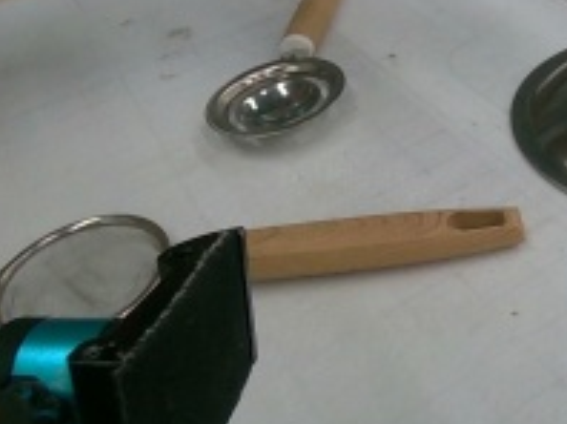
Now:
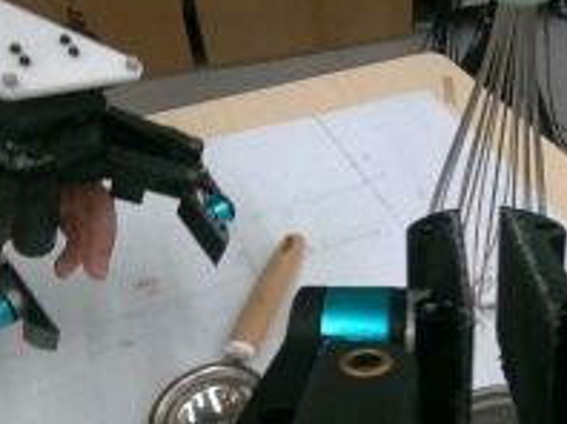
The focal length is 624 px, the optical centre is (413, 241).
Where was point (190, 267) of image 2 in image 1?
[225, 14]
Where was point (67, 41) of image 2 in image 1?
out of view
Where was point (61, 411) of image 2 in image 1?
[106, 136]
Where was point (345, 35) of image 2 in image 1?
out of view
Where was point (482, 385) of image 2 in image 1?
out of view
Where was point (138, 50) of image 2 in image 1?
out of view
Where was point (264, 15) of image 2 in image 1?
out of view
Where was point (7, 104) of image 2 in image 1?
out of view
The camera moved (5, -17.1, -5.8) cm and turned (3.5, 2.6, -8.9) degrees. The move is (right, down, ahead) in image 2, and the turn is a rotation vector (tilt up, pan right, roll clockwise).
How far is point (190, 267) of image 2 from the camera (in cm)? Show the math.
Match in image 1: (225, 14)
Lens distortion: small
Without the rotation = (225, 14) rotated by (-3.5, -2.6, 8.9) degrees = (233, 25)
Disparity in y = 25 - 267 = -242 px
Pixels from centre = 25 - 241 = -216 px
Depth = (focal length * move down - pixels from centre * move ahead) / disparity = (624 * (-17.1) - (-216) * (-5.8)) / (-242) = (-10670.4 - 1252.8) / (-242) = -11923.2 / (-242) = 49.3 cm
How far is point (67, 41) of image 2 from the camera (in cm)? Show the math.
Match in image 1: out of view, so can't triangulate
Estimated depth ~ 29.1 cm
